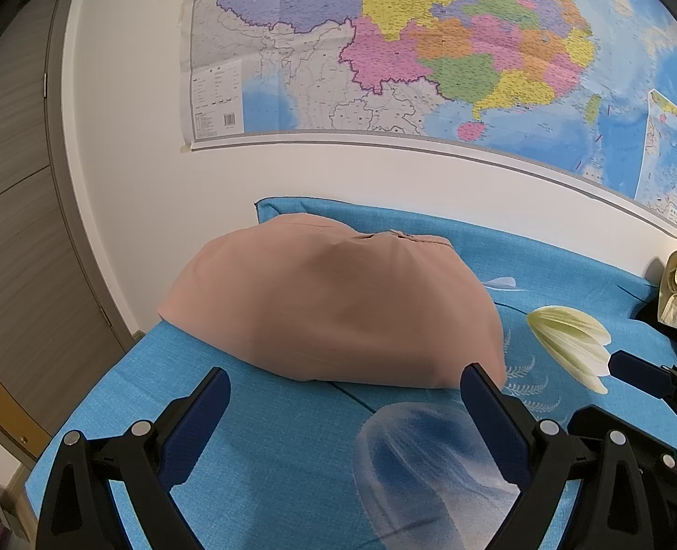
**Guess how far the point at <145, 106> is from the lens. In cm, please. Digits only.**
48.2

**What is the distance between the camera and the point at <226, 425> in cm? Digits only.**
17.4

**What distance separates the point at <520, 136> from the camera in cm? Digits only.**
28.7

**Is the point at <143, 327> nearer to the point the photo was taken from than the point at <578, 218>?**
No

**In this image, which is closer: the point at <247, 445> or the point at <373, 188>?**
point at <247, 445>

**Please compute the straight-line distance between the point at <247, 445> and the point at <520, 136>. In cm, please. Digits only.**
44.0

